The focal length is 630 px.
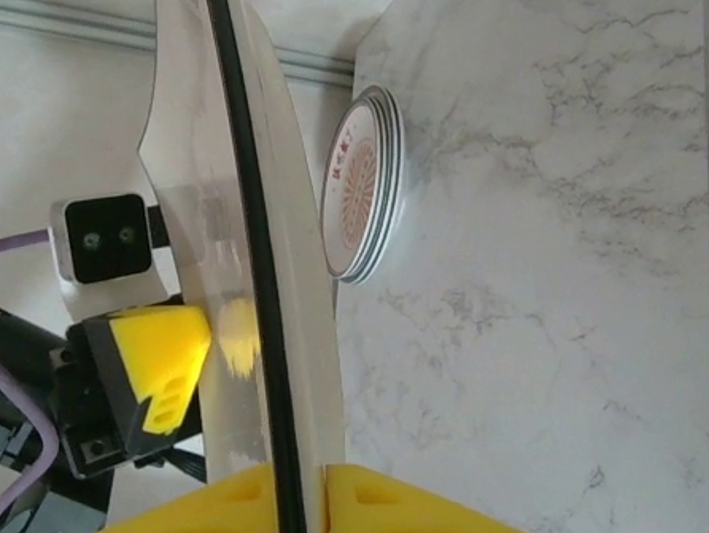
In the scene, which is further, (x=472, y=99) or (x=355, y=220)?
(x=355, y=220)

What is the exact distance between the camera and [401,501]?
0.256 feet

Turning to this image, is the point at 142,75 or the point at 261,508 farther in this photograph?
the point at 142,75

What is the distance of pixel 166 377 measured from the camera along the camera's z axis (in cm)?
22.7

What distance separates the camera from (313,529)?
6.9cm

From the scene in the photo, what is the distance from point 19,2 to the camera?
709 millimetres

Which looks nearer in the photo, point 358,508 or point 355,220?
point 358,508

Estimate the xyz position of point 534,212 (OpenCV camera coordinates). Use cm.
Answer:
(11.0, -3.3, 39.4)

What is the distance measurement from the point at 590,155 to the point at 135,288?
0.251m

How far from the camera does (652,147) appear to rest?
1.006 feet

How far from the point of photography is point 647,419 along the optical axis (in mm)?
293

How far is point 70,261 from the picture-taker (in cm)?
28.5

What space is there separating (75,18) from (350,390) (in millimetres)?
554

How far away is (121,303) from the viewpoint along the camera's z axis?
0.296 metres

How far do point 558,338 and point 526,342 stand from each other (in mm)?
31

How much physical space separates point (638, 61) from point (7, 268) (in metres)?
0.683

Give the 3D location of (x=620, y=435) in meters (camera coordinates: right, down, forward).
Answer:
(0.126, 0.080, 0.308)
